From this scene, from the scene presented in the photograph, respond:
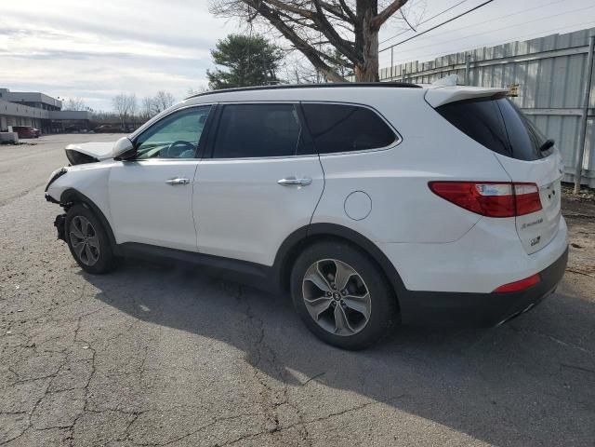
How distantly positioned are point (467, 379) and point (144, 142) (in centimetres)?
344

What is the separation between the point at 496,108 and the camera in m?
3.20

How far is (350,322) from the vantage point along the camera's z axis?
338 cm

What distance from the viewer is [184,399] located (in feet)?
9.47

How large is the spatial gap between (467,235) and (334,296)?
103 cm

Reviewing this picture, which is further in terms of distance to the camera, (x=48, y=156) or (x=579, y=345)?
(x=48, y=156)

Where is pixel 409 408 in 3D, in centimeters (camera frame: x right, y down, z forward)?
(64, 106, 277)

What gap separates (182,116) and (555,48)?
25.1 feet

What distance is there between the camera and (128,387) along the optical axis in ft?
9.89

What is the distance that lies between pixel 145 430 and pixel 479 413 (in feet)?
6.05

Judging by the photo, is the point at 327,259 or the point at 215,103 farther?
the point at 215,103

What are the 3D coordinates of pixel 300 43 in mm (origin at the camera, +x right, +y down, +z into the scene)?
(92, -5113, 13695)

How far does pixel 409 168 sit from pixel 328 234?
0.70 meters

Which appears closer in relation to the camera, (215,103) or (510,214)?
(510,214)

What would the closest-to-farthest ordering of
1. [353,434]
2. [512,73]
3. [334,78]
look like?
[353,434]
[512,73]
[334,78]

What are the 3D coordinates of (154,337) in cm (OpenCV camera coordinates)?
(-110, 87, 370)

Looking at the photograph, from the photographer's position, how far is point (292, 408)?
9.15 feet

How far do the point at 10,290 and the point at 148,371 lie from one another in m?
2.42

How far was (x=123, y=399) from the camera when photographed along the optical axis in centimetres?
289

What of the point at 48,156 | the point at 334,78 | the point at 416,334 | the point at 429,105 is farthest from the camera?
the point at 48,156

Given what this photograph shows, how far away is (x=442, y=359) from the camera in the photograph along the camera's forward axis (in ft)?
10.8

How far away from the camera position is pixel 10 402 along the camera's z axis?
2.89 metres

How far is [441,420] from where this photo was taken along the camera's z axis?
8.69 ft
